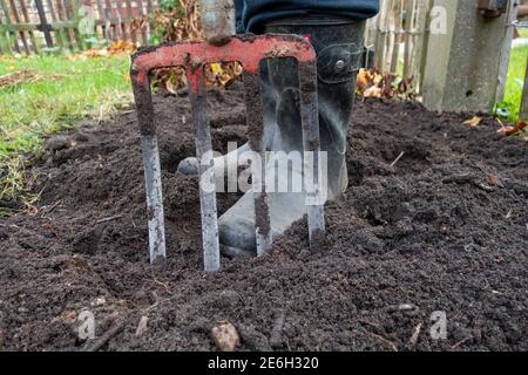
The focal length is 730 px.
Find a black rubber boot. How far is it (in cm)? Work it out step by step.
Pixel: (288, 122)
Opposite edges: (252, 253), (342, 19)
Size in the image = sqrt((342 - 252)**2 + (253 - 19)**2) = 251 px
True size ~ 32.3 cm
Distance from the camera = focal length * true size / size in the image = 730 * 32.3 / 251 = 93.9 cm
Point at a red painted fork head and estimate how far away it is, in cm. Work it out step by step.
Pixel: (222, 53)
Opposite edges: (133, 65), (311, 46)
Size in the image = sqrt((311 - 133)**2 + (65 - 46)**2) = 179 px
True size ~ 20.5 cm
Distance from the camera = focal length * true size / size in the image = 730 * 20.5 / 179 = 83.6 cm
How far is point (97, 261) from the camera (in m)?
0.869
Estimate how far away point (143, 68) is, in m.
0.839
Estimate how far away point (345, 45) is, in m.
0.911
